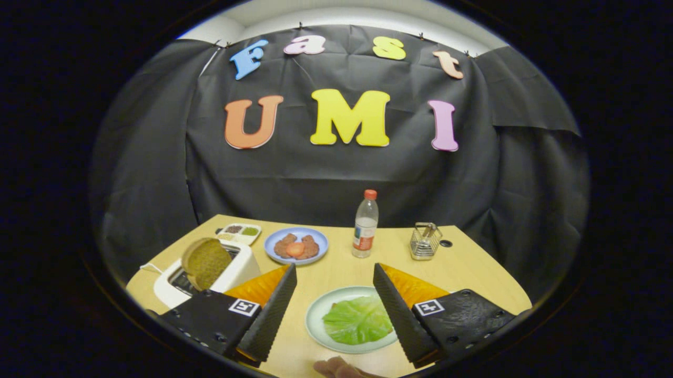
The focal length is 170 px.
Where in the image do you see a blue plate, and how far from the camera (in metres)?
(273,239), 0.511 metres

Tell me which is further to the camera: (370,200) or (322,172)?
(322,172)

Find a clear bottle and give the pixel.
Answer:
[365, 226]

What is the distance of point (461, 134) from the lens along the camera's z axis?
0.666 m

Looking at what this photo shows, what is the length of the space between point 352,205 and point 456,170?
58.7 cm

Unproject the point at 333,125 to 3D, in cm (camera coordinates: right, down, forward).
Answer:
(-3.7, -34.0, 68.9)

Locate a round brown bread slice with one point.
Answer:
(206, 262)

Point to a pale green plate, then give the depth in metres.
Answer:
(314, 315), 0.234 metres

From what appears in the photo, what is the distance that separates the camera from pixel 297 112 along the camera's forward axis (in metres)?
0.659

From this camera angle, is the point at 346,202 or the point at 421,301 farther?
the point at 346,202

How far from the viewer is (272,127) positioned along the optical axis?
669 millimetres

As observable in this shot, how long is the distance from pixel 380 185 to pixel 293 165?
40.4 centimetres

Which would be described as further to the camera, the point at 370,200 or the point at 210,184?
the point at 210,184

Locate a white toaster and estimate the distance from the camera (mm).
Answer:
(239, 269), 184 mm

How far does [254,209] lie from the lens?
2.481 feet

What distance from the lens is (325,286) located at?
34.1 centimetres

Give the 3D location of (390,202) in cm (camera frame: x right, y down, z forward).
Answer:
(23.1, 5.3, 77.8)

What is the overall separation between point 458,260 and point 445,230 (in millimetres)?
244

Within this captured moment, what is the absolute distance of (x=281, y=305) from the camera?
0.278ft

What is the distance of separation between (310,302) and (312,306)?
0.139ft

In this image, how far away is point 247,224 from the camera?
587mm

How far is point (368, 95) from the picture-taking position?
643 millimetres

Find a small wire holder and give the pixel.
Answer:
(425, 241)
